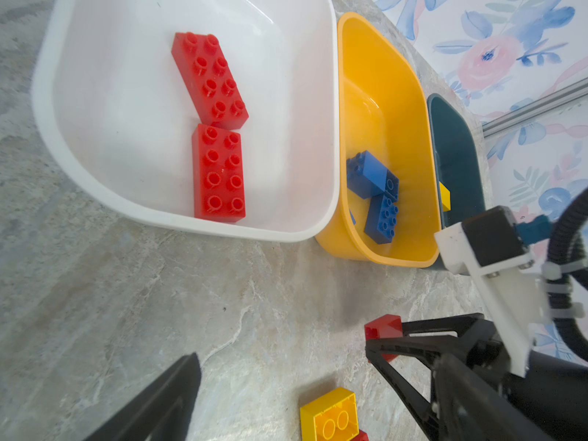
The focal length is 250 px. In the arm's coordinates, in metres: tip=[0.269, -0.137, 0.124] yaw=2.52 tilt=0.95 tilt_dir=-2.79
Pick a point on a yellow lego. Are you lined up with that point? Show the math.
Yellow lego: at (329, 415)
Spot straight below the gripper: (217, 336)
Error right in the image ≈ 0.089 m
Error up in the image ≈ -0.063 m
Image right, in the arm's axes = (cos(yaw), sin(yaw)) = (cos(2.52), sin(2.52)) = (-0.813, 0.582)
Image up, in the arm's axes = (-sin(yaw), cos(yaw)) = (-0.582, -0.813)
Move = error right × image right + error up × image up = 0.089 × (-0.813, 0.582) + (-0.063) × (-0.582, -0.813) = (-0.036, 0.103) m
Goal = tip + move = (0.269, -0.137) + (-0.036, 0.103) = (0.233, -0.034) m
Length of the move = √((-0.036)² + 0.103²) = 0.109 m
Lined up (within 0.02 m)? 0.109 ≥ 0.02, so no
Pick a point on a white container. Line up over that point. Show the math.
White container: at (115, 115)
Spot straight below the gripper: (217, 336)
Error right in the image ≈ -0.082 m
Error up in the image ≈ 0.135 m
Image right, in the arm's axes = (cos(yaw), sin(yaw)) = (cos(2.52), sin(2.52)) = (-0.813, 0.582)
Image up, in the arm's axes = (-sin(yaw), cos(yaw)) = (-0.582, -0.813)
Move = error right × image right + error up × image up = -0.082 × (-0.813, 0.582) + 0.135 × (-0.582, -0.813) = (-0.012, -0.157) m
Goal = tip + move = (0.269, -0.137) + (-0.012, -0.157) = (0.257, -0.294) m
Length of the move = √((-0.012)² + (-0.157)²) = 0.157 m
Lined up to begin with (within 0.02 m)? 0.157 ≥ 0.02, so no
